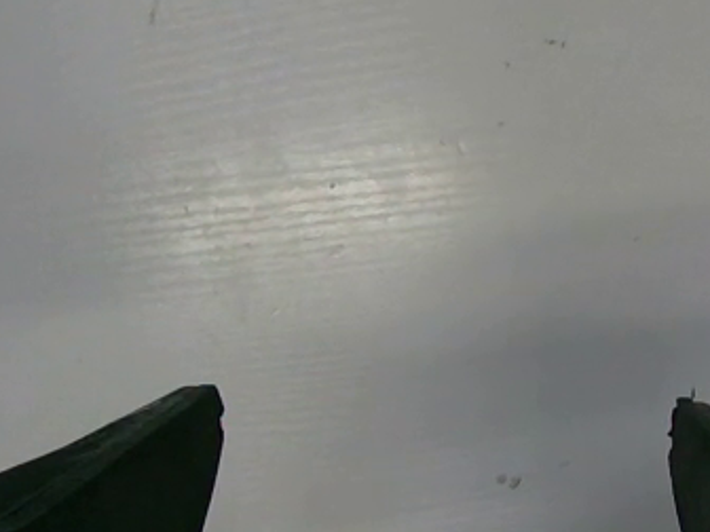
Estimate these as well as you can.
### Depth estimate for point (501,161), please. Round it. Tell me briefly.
Approximately 30 centimeters.

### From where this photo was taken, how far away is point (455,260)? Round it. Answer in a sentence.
It's 30 centimeters away.

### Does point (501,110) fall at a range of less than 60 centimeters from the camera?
Yes.

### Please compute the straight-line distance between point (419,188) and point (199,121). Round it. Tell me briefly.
Looks like 8 centimeters.

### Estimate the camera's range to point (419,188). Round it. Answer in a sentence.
Point (419,188) sits about 30 centimeters away.

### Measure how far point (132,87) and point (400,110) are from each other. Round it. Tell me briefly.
approx 10 centimeters

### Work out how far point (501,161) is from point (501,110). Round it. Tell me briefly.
roughly 2 centimeters

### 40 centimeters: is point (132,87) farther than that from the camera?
No.

